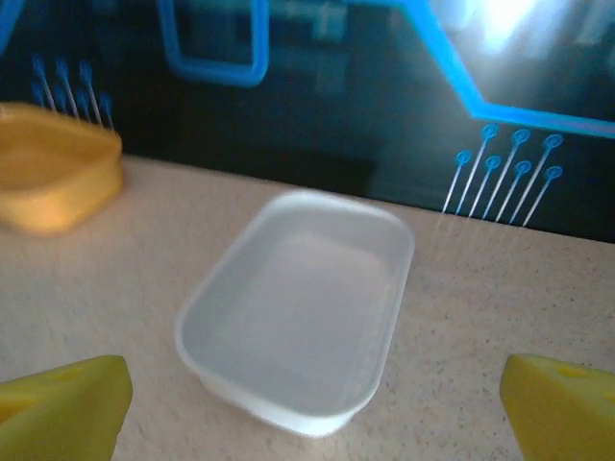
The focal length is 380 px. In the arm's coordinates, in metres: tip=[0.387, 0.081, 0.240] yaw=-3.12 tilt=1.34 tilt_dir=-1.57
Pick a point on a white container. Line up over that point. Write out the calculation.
White container: at (284, 333)
Spot straight below the gripper: below the picture
Offset right in the picture ≈ -0.012 m
Offset up in the picture ≈ 0.168 m
Picture right, in the arm's axes = (cos(yaw), sin(yaw)) = (cos(-3.12), sin(-3.12)) = (-1.000, -0.022)
Picture up, in the arm's axes = (-sin(yaw), cos(yaw)) = (0.022, -1.000)
Move = offset right * picture right + offset up * picture up = -0.012 * (-1.000, -0.022) + 0.168 * (0.022, -1.000) = (0.016, -0.168) m
Goal = tip + move = (0.387, 0.081) + (0.016, -0.168) = (0.403, -0.087) m
Distance to move = sqrt(0.016^2 + (-0.168)^2) = 0.169 m
Lined up to begin with (within 0.02 m)? 0.169 >= 0.02, so no
